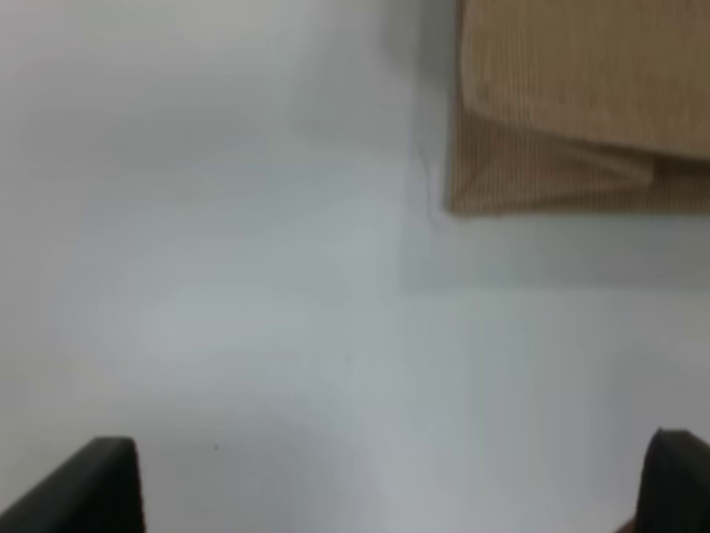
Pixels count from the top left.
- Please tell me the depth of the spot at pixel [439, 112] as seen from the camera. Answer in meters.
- Roughly 0.359 meters
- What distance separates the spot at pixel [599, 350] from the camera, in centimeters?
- Roughly 32.2 centimeters
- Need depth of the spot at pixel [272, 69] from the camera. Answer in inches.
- Roughly 14.4 inches
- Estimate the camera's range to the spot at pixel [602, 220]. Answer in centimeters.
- Roughly 34.2 centimeters
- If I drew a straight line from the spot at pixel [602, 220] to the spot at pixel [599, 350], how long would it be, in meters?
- Roughly 0.054 meters
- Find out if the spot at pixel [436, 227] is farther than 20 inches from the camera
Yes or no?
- No
